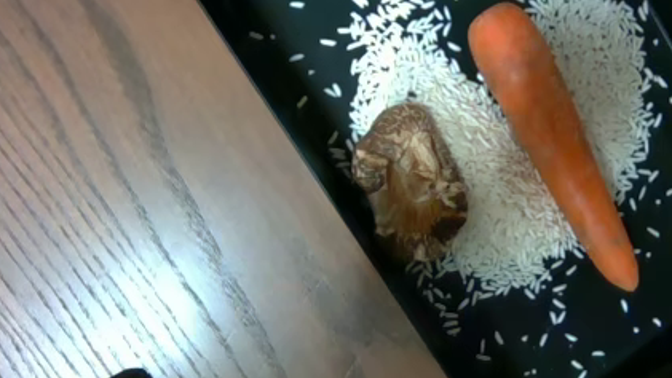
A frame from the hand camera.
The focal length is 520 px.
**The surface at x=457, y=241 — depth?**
229 mm

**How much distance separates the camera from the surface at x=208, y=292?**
234 mm

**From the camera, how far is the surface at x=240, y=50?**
229 mm

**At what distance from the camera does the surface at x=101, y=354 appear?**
235 mm

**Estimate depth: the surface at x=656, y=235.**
231 mm

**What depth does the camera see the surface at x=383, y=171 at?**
208 mm

